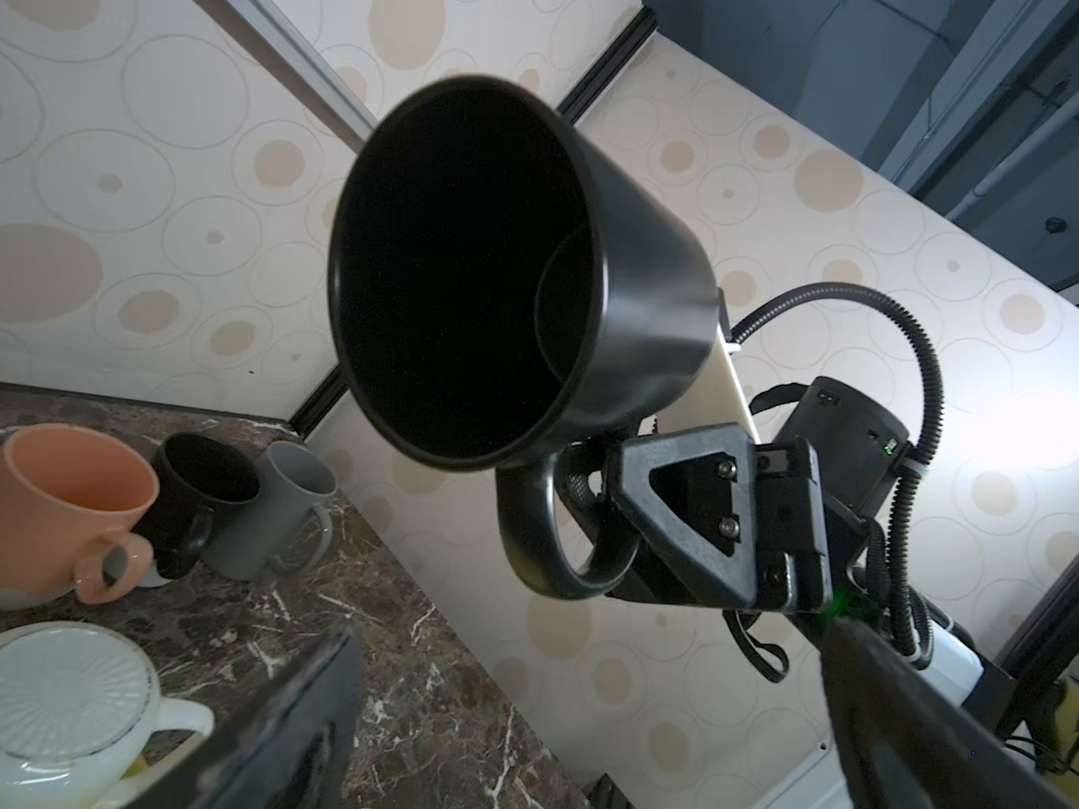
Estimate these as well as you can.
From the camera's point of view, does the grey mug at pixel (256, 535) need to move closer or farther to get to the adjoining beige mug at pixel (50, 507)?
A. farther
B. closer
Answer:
B
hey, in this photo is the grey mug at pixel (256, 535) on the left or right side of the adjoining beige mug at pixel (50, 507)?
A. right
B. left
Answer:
A
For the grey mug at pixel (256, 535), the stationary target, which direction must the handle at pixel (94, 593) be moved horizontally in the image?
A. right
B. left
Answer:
A
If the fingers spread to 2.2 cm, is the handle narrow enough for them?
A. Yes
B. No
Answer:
B
